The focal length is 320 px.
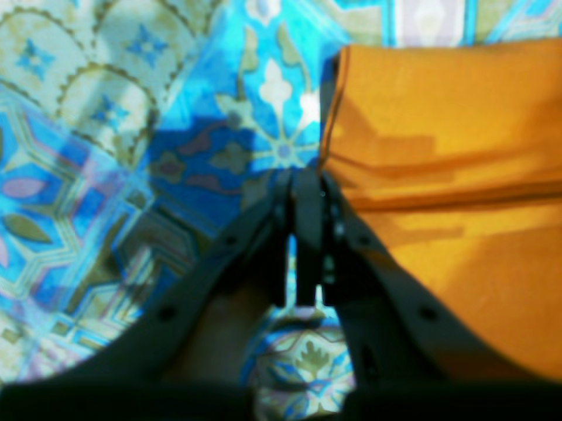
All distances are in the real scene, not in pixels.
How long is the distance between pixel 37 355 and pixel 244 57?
17.4cm

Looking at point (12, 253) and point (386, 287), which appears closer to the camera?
point (386, 287)

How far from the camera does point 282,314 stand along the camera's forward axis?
160mm

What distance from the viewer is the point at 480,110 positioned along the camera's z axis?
118 mm

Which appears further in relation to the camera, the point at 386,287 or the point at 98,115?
the point at 98,115

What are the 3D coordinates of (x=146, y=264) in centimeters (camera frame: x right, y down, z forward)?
(-6.1, 2.5, 14.9)

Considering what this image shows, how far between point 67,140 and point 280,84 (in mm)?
86

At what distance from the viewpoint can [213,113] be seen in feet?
0.419

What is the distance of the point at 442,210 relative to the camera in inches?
5.18

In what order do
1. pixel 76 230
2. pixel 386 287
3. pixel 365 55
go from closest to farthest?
1. pixel 386 287
2. pixel 365 55
3. pixel 76 230

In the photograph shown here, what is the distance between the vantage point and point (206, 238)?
145 mm

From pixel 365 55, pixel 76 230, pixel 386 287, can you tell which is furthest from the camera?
pixel 76 230

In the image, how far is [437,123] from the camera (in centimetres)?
11.9

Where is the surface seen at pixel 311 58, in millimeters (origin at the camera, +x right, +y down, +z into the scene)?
(12, -58, 121)

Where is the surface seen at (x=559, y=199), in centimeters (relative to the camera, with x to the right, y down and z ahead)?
(12.5, -0.5, 13.2)

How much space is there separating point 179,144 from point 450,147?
4.29 inches

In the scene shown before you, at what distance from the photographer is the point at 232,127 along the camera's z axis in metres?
0.129

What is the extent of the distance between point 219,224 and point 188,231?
1.4 centimetres

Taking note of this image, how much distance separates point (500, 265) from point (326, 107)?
112 millimetres

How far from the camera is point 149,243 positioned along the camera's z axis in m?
0.146

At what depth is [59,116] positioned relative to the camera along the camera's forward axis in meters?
0.128

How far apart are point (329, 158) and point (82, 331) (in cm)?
14.5

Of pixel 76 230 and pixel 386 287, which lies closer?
pixel 386 287
